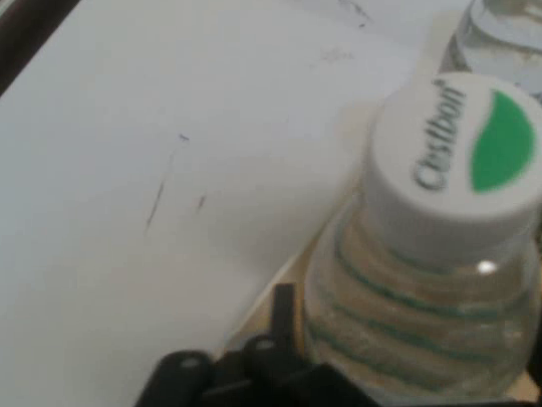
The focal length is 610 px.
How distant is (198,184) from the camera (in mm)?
329

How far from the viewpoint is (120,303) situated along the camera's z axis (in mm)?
301

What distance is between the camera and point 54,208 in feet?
1.083

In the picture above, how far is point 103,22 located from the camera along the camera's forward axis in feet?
1.289

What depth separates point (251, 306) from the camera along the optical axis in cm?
29.4

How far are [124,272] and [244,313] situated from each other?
0.065 metres

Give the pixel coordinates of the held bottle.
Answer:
(439, 263)

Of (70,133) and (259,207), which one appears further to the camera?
(70,133)

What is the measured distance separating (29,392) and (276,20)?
0.822ft

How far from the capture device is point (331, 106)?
0.345 metres

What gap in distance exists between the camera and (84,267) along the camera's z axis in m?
0.312

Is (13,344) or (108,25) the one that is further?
(108,25)

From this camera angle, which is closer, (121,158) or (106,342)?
(106,342)

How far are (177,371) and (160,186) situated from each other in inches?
8.48

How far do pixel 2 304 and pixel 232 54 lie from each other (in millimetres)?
189

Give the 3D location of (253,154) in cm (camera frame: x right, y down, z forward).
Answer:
(-1.0, -2.7, 33.5)

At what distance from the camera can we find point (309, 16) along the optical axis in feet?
1.246

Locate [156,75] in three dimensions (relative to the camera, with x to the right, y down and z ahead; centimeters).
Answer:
(-6.9, -7.7, 36.8)
